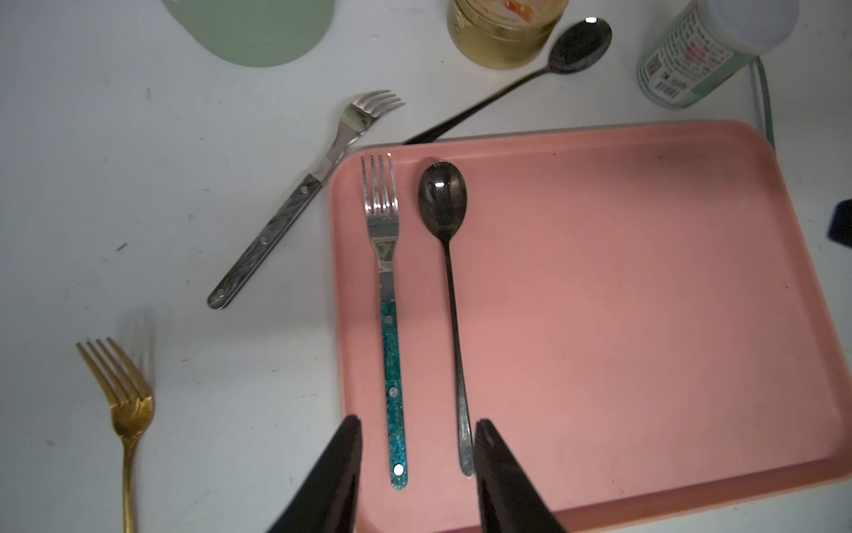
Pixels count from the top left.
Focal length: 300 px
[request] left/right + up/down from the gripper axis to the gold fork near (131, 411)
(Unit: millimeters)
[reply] The in-plane displacement from the gripper axis to the gold fork near (131, 411) amounts to 197 millimeters to the left and 89 millimeters down.
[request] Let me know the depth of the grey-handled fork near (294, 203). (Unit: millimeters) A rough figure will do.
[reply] That's 224 millimeters.
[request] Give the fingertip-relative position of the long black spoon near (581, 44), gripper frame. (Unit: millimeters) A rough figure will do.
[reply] You'd move 140 millimeters to the right, 127 millimeters up and 248 millimeters forward.
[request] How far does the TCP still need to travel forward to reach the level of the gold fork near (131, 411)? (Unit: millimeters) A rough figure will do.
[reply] The gold fork near (131, 411): 75 millimeters.
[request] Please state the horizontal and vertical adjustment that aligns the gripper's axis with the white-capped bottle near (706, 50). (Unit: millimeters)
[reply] To center the white-capped bottle near (706, 50) on the tool axis, the gripper moves 215 millimeters to the right and 118 millimeters up.
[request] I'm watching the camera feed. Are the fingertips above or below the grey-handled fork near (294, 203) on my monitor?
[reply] In the picture, the fingertips are below the grey-handled fork near (294, 203).
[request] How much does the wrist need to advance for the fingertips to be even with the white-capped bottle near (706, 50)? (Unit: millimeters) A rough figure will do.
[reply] That'd be 203 millimeters.
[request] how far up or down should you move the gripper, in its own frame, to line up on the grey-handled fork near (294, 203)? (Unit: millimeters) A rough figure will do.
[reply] Go 22 millimeters up.
